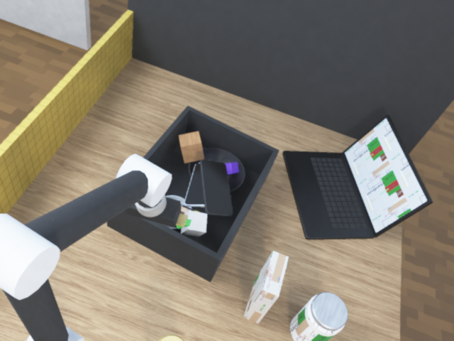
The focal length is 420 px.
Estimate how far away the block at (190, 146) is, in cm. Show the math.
Actual span ≈ 8.0 cm
Endpoints: (188, 133), (194, 161)
Apparent span = √((194 - 188)² + (161 - 133)²) = 29 px
Distance from the camera = focal length · actual span / apparent span = 420 · 8.0 / 29 = 115.9 cm
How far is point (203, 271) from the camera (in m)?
1.011
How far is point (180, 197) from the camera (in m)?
1.140
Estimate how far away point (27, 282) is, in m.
0.428
